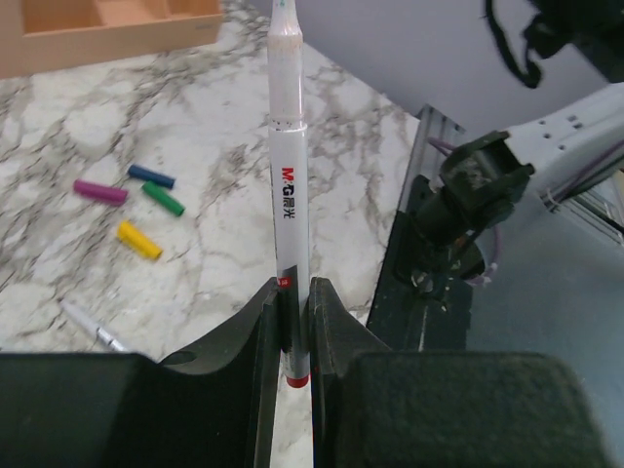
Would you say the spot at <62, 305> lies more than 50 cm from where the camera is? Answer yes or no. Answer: no
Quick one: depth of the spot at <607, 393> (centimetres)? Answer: approximately 50.4 cm
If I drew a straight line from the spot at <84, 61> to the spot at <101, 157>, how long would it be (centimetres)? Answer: approximately 12.6 cm
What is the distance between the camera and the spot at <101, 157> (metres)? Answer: approximately 0.355 m
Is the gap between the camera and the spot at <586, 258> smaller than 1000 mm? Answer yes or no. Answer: yes
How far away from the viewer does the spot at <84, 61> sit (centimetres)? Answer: approximately 39.8 cm
